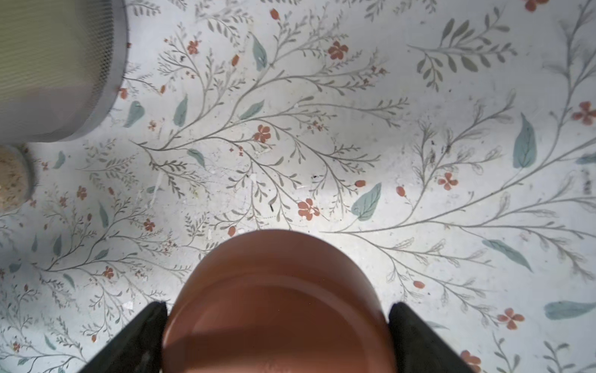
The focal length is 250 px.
[request] i need the depth for the round terracotta-brown lid at (278, 327)
Round it.
[reply] Roughly 8 cm.
[request] Could you estimate how far point (482, 51) is from the camera? Round it.
[reply] The depth is 19 cm.
[request] Not the pixel distance, the real one: how far is point (482, 51) from the round terracotta-brown lid at (278, 327)? Round it.
[reply] Somewhere around 22 cm.
[request] Q: distance between point (550, 82) and point (437, 152)? Round it.
[reply] Close to 8 cm.
[request] Can you see whether point (199, 203) or point (544, 219) is farther from the camera?
[reply] I'd go with point (199, 203).
[request] Give the 3D distance separating point (199, 203) and point (464, 12). Round it.
[reply] About 27 cm, straight-line.
[request] Give me the depth of point (89, 347). Round it.
[reply] 32 cm, roughly.
[request] Guess how far point (437, 152) is from the lens. Round it.
[reply] Roughly 20 cm.
